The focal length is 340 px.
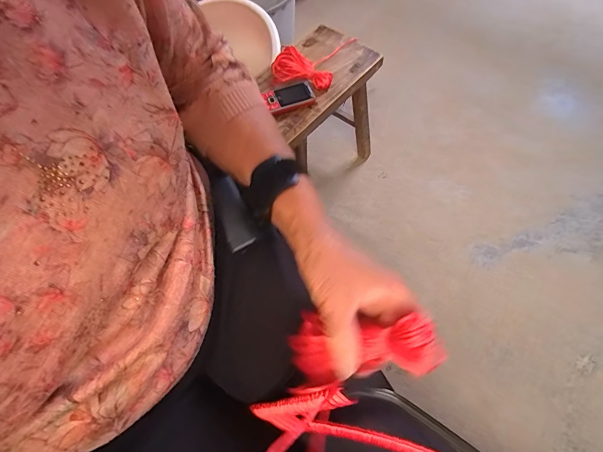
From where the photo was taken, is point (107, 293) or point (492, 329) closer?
point (107, 293)

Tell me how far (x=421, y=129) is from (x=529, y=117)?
37.4 centimetres

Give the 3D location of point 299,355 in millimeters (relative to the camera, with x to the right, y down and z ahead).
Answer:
(-1, 114, 300)

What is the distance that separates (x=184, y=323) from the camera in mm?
284

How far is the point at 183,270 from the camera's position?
26.4 centimetres

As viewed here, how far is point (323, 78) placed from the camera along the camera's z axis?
2.375ft

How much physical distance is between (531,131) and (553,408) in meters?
0.820

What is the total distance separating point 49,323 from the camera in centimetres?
19.0

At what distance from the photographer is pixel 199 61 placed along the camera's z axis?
0.315 m

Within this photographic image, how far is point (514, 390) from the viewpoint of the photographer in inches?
28.98

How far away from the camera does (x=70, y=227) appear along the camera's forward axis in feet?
0.621

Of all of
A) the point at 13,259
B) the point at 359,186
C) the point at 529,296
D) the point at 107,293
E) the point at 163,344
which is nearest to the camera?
the point at 13,259

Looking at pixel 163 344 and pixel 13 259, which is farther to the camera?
pixel 163 344

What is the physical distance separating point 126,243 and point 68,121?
76 mm

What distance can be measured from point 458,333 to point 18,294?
0.829 metres

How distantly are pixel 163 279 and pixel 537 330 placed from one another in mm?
878

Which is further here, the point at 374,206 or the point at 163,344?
the point at 374,206

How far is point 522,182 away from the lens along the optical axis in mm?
1014

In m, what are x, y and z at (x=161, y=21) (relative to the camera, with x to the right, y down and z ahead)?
(-0.107, -0.157, 0.262)

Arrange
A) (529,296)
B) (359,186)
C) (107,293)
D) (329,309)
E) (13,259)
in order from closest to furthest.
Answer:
1. (13,259)
2. (107,293)
3. (329,309)
4. (529,296)
5. (359,186)

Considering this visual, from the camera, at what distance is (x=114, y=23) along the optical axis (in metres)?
0.202

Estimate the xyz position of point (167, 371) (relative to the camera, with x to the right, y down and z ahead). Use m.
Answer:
(-0.106, 0.116, 0.271)

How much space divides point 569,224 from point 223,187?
1.010 m
